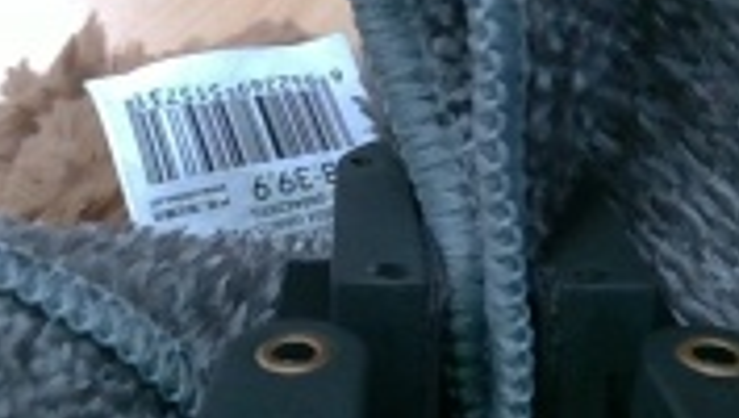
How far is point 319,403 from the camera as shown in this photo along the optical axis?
0.073 metres

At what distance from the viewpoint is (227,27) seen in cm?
29.5

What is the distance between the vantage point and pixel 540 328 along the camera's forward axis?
91 millimetres

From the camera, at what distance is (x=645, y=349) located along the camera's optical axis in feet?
0.258

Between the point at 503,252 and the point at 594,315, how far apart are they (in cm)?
1.1

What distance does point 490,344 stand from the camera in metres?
0.092

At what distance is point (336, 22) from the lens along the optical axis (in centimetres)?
28.6

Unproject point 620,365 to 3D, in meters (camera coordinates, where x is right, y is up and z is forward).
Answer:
(0.024, -0.015, 0.086)

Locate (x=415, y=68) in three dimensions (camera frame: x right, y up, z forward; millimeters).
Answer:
(5, 16, 102)

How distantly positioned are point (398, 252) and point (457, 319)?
0.010 m

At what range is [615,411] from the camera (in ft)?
0.279

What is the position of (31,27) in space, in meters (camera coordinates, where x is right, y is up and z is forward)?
(-0.116, 0.062, 0.316)

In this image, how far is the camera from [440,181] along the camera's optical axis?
9.9 cm

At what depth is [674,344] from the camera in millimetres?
79
